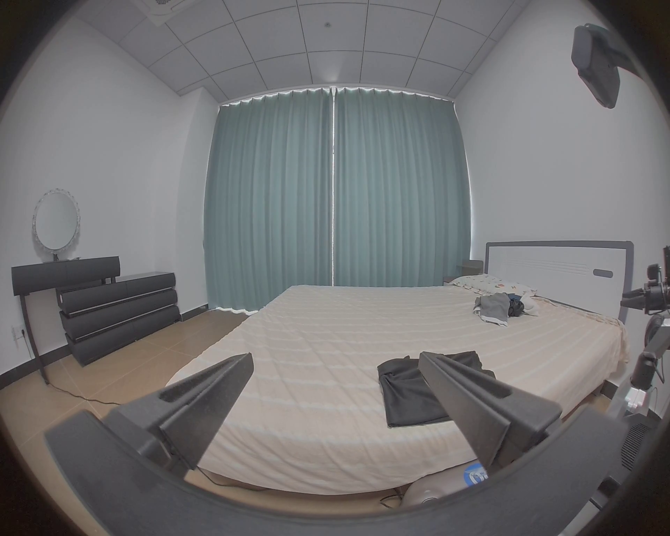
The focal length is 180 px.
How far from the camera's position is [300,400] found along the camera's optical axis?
0.350 meters

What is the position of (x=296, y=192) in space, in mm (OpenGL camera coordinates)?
(-428, 852, -1918)

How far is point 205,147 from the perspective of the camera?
5.785 ft

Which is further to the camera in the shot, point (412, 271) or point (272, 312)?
point (412, 271)

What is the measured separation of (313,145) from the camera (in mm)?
1853

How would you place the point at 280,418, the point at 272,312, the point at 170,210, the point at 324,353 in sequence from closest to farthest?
the point at 280,418 < the point at 324,353 < the point at 272,312 < the point at 170,210

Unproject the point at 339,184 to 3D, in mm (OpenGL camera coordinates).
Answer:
(56, 931, -1899)

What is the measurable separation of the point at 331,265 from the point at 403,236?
87.0cm

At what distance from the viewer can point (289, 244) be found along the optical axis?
1.984 m

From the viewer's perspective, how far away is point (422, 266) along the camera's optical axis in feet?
6.488

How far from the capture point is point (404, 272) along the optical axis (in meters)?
1.986

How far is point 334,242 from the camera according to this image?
1.969 m

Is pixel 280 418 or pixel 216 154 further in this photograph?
pixel 216 154

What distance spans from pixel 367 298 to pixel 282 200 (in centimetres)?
144.0

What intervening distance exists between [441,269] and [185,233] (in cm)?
301.6

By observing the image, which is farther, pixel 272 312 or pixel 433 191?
pixel 433 191

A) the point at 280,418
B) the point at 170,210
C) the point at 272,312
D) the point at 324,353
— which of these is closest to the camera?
the point at 280,418

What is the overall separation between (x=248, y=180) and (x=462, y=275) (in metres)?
2.869

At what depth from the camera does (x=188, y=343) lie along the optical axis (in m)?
1.180

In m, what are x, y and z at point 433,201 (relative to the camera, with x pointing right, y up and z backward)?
(1.165, 0.784, -1.886)

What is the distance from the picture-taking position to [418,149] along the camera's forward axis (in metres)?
1.817

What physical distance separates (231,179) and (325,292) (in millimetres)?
1831

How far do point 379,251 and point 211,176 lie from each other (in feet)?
7.592
